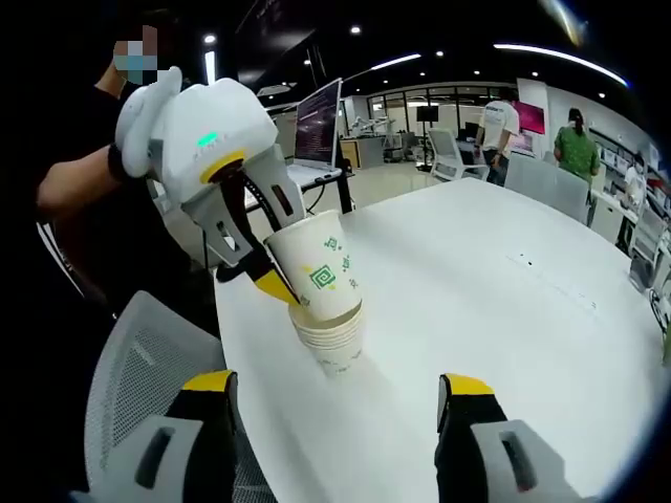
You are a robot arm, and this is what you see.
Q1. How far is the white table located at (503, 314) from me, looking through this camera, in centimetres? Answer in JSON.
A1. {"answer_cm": 27.7}

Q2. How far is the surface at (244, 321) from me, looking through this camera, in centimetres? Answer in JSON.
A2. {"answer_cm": 36.4}

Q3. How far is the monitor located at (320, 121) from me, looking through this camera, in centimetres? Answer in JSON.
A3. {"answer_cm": 50.3}

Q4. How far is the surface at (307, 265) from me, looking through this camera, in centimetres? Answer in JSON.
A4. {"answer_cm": 16.9}

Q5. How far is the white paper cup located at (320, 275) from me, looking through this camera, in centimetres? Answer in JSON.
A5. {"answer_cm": 17.2}

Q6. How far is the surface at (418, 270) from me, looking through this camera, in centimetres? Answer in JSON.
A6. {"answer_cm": 40.3}

